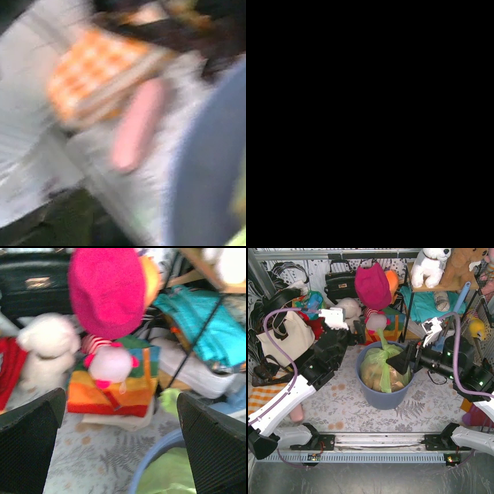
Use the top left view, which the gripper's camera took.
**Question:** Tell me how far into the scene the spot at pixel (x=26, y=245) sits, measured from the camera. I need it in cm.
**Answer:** 10.4 centimeters.

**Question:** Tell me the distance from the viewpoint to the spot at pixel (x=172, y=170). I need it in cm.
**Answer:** 31.4 centimeters.

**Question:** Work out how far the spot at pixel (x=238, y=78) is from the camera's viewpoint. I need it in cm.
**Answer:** 31.5 centimeters.

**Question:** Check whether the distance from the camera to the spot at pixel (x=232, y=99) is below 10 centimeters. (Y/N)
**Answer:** N.

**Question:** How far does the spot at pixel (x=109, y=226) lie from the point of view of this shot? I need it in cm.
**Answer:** 66.7 centimeters.

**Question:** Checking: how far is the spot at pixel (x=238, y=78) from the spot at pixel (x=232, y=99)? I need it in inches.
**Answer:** 0.6 inches.

